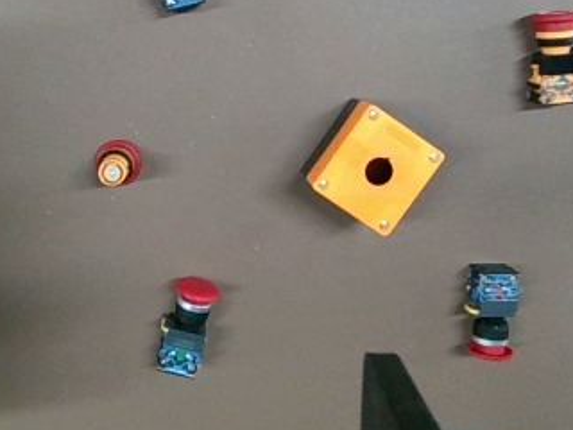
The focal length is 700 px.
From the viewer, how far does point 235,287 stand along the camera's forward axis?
1.993 ft

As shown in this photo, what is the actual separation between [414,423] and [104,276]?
0.496 metres

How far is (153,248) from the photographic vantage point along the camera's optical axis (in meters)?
0.589

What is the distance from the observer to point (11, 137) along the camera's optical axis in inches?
21.61

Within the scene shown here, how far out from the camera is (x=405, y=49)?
1.880 feet

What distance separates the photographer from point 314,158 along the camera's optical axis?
23.05 inches

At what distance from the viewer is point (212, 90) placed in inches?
22.08

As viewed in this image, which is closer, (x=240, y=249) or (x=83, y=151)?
(x=83, y=151)

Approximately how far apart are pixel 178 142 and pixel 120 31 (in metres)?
0.102

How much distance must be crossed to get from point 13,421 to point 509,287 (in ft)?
1.457

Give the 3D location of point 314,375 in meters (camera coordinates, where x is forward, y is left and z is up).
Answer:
(0.638, -0.023, -0.140)

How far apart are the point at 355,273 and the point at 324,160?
12.3 centimetres

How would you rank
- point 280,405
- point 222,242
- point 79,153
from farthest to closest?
point 280,405, point 222,242, point 79,153

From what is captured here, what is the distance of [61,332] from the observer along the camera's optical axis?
0.598 metres

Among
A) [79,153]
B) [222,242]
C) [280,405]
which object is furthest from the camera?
[280,405]

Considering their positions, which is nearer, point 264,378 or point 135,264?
point 135,264

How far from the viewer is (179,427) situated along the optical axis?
63.4 centimetres

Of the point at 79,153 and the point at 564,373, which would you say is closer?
the point at 79,153

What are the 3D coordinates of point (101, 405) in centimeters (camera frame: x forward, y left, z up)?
(62.0, 16.5, -16.8)

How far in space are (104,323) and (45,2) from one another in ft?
0.902

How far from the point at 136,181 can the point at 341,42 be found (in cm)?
20.4

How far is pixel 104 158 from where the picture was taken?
0.541 m

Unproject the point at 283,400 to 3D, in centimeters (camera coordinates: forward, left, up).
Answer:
(64.0, 0.4, -16.3)
